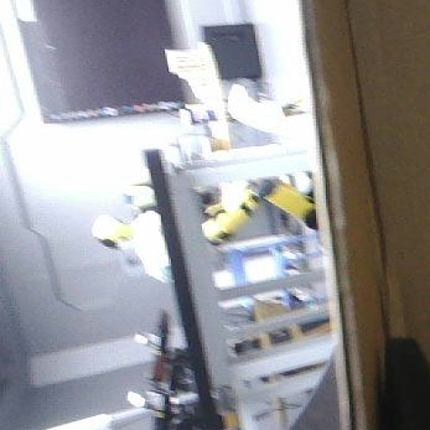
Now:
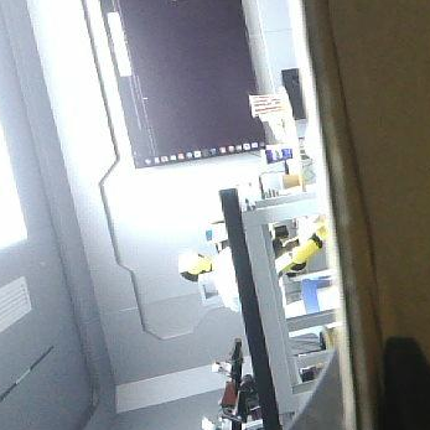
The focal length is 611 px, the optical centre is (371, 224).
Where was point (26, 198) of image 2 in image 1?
out of view
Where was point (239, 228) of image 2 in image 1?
[165, 192]
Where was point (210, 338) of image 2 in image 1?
[131, 309]
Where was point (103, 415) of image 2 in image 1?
[17, 389]
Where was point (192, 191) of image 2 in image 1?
[107, 152]
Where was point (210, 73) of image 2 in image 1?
[122, 25]
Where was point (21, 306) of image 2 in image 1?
out of view
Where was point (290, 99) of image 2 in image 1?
[212, 55]
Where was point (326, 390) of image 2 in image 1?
on the gripper
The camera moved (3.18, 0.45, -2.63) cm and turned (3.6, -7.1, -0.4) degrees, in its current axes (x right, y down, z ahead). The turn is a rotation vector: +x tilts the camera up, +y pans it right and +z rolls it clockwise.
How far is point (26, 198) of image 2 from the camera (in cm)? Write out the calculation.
Match in image 1: out of view, so can't triangulate
Depth by eye ≈ 404.9 cm
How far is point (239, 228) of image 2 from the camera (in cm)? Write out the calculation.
Match in image 1: (165, 192)
Lens distortion: small
Without the rotation = (165, 192) rotated by (-3.6, 7.1, 0.4) degrees = (247, 230)
Disparity in x = 247 - 239 = 8 px, too small to triangulate
Depth by eye ≈ 186.1 cm
